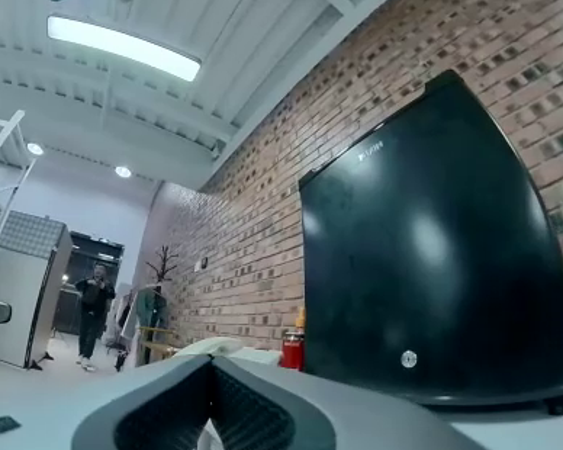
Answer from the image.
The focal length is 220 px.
The z-distance from the camera to point (224, 250) is 1.62 m.
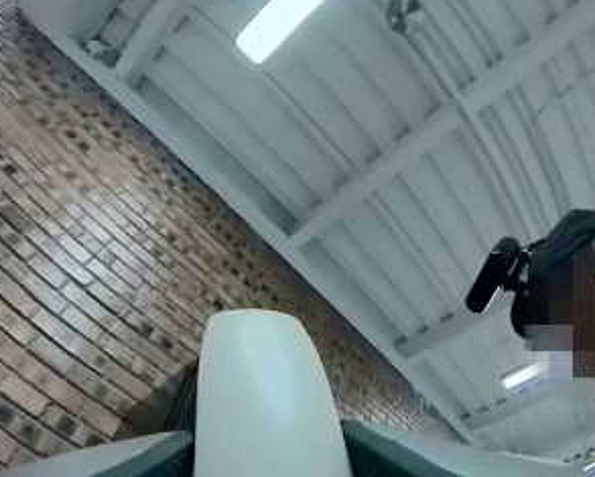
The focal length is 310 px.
The z-distance from the camera to point (200, 173) is 1.70 m.
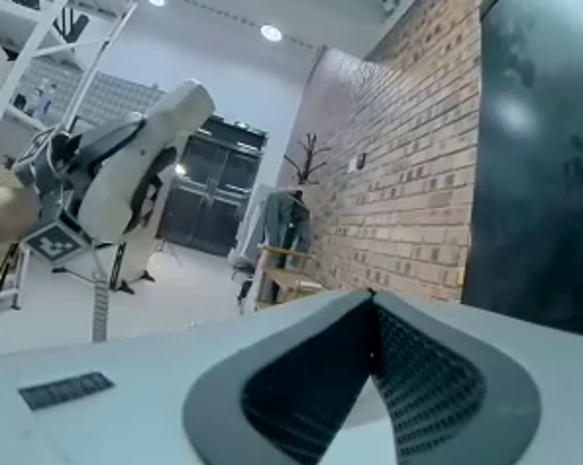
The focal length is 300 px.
The z-distance from the camera to point (570, 283) is 0.13 m.
